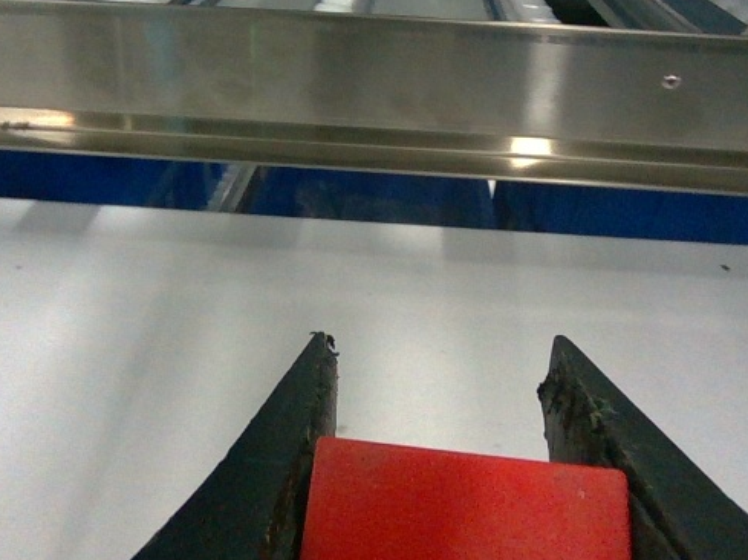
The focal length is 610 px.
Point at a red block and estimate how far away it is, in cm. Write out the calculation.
Pixel: (392, 510)
Opposite edges: (308, 504), (627, 504)
Span in the image = 627 - 308 = 319 px
Real span ~ 3.5 cm
Depth = focal length * real span / span in the image = 610 * 3.5 / 319 = 6.7 cm
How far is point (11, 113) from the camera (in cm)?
38.5
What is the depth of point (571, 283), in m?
0.440
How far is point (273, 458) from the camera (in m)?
0.068
